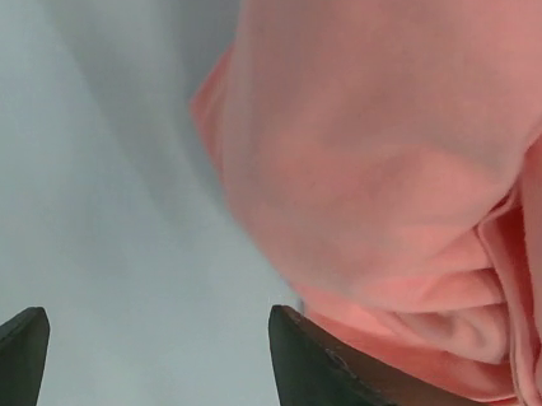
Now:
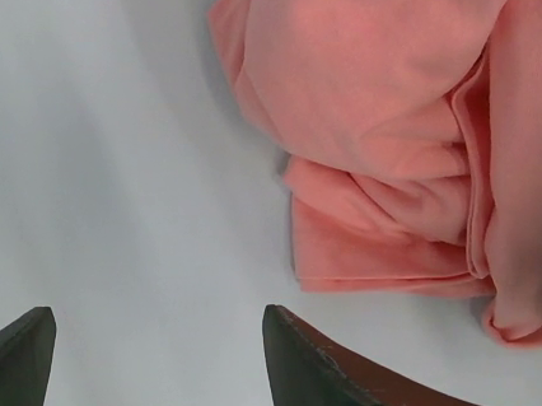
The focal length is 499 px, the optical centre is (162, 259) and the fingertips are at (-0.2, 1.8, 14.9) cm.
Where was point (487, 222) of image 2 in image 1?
[535, 359]
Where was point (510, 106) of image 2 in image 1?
out of view
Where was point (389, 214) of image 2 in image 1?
[417, 332]
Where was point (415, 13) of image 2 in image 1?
[407, 170]
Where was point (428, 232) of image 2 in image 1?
[463, 355]
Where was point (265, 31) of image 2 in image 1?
[237, 164]
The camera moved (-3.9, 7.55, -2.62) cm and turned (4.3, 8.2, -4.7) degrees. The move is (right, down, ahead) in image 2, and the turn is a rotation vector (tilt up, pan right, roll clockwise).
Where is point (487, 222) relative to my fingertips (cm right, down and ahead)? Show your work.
In image 1: (535, 359)
Lens distortion: small
Corrected for the turn = (535, 359) rotated by (-4.3, -8.2, 4.7) degrees = (430, 414)
Disparity in y = 414 − 222 = 192 px
Pixels from centre = 414 − 259 = 155 px
Depth = (focal length × move down − pixels from centre × move ahead) ÷ disparity = (499 × 7.55 − 155 × (-2.62)) ÷ 192 = (3767.45 − (-406.1)) ÷ 192 = 4173.55 ÷ 192 = 21.7 cm
Right of the camera ≈ 14.3 cm
Down from the camera ≈ -1.7 cm
From the fingertips = (right, down, depth) − fingertips = (14.3, -1.7, 21.7) − (-0.2, 1.8, 14.9) = (14.5, -3.5, 6.8) cm
If I closed now, would that point be between the fingertips? no
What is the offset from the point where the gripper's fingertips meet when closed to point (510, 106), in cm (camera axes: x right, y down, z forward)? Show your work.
In image 1: out of view, so can't triangulate
Depth ≈ 18.2 cm
Right of the camera ≈ 12.9 cm
Down from the camera ≈ -5.7 cm
From the fingertips = (right, down, depth) − fingertips = (12.9, -5.7, 18.2) − (-0.2, 1.8, 14.9) = (13.1, -7.5, 3.3) cm
If I closed now, would that point be between the fingertips? no
